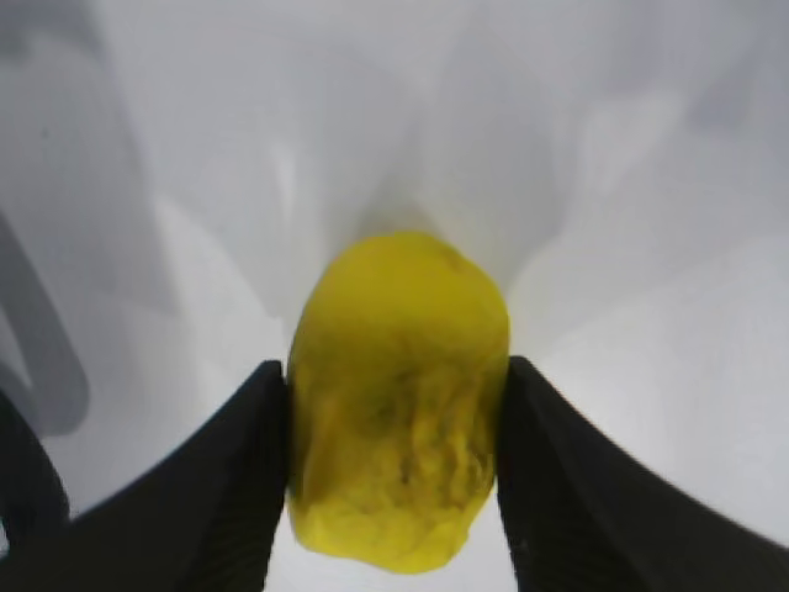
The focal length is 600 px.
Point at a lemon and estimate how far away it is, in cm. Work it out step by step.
Position in the image: (401, 348)
Edge pixels: (374, 563), (413, 233)
Apparent span = √((413 - 374)² + (563 - 233)²) = 332 px
True span ≈ 6.4 cm
Distance from the camera = focal length · true span / apparent span = 600 · 6.4 / 332 = 11.6 cm
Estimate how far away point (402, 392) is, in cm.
10.8
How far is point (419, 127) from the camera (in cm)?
12.5
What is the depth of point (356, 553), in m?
0.115
